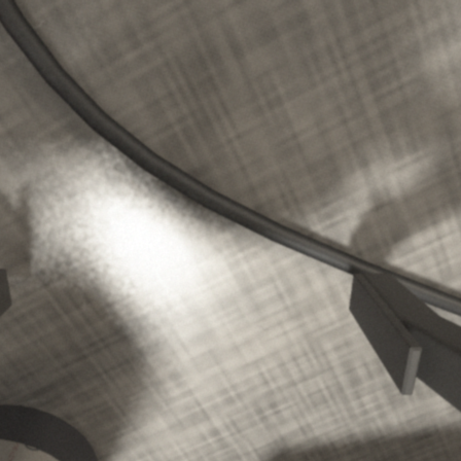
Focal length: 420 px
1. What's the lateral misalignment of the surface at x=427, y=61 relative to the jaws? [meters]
My estimate is 0.066 m right.
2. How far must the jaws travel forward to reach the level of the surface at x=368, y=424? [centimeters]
1.7 cm ahead.
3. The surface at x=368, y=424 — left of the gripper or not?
no
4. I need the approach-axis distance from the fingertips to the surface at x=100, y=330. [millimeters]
Around 12 mm to go.
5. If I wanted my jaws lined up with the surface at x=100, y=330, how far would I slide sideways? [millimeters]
28 mm left, more or less.
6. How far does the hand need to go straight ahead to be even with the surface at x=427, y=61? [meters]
0.014 m ahead.
